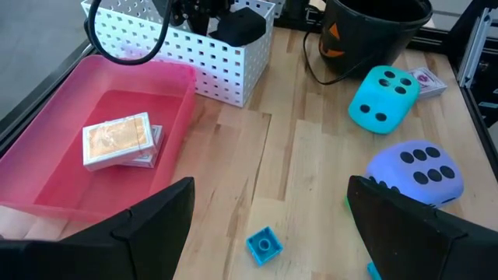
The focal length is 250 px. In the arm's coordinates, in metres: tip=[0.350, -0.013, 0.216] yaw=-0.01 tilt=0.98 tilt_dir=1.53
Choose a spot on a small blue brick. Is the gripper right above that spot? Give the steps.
Small blue brick: at (265, 246)
Going straight down, the gripper lands at: (250, 273)
Error right in the picture: about 0.017 m
Error up in the picture: about 0.027 m
Picture right, in the arm's axes = (cos(yaw), sin(yaw)) = (cos(-0.01), sin(-0.01)) = (1.000, -0.010)
Picture up, in the arm's axes = (-sin(yaw), cos(yaw)) = (0.010, 1.000)
Move = error right * picture right + error up * picture up = 0.017 * (1.000, -0.010) + 0.027 * (0.010, 1.000) = (0.017, 0.027) m
New position = tip + move = (0.350, -0.013) + (0.017, 0.027) = (0.367, 0.014) m
Length of the move = sqrt(0.017^2 + 0.027^2) = 0.032 m
Lined up (within 0.02 m)? 0.032 >= 0.02, so no
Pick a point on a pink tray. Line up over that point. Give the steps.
Pink tray: at (107, 92)
Going straight down, the gripper lands at: (250, 273)
Error right in the picture: about -0.259 m
Error up in the picture: about 0.288 m
Picture right, in the arm's axes = (cos(yaw), sin(yaw)) = (cos(-0.01), sin(-0.01)) = (1.000, -0.010)
Picture up, in the arm's axes = (-sin(yaw), cos(yaw)) = (0.010, 1.000)
Move = error right * picture right + error up * picture up = -0.259 * (1.000, -0.010) + 0.288 * (0.010, 1.000) = (-0.256, 0.291) m
New position = tip + move = (0.350, -0.013) + (-0.256, 0.291) = (0.094, 0.278) m
Length of the move = sqrt((-0.256)^2 + 0.291^2) = 0.388 m
Lined up before moving (within 0.02 m)? 0.388 >= 0.02, so no
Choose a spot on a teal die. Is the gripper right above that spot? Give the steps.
Teal die: at (386, 96)
Going straight down, the gripper lands at: (250, 273)
Error right in the picture: about 0.198 m
Error up in the picture: about 0.227 m
Picture right, in the arm's axes = (cos(yaw), sin(yaw)) = (cos(-0.01), sin(-0.01)) = (1.000, -0.010)
Picture up, in the arm's axes = (-sin(yaw), cos(yaw)) = (0.010, 1.000)
Move = error right * picture right + error up * picture up = 0.198 * (1.000, -0.010) + 0.227 * (0.010, 1.000) = (0.200, 0.225) m
New position = tip + move = (0.350, -0.013) + (0.200, 0.225) = (0.550, 0.212) m
Length of the move = sqrt(0.200^2 + 0.225^2) = 0.301 m
Lined up (within 0.02 m)? 0.301 >= 0.02, so no
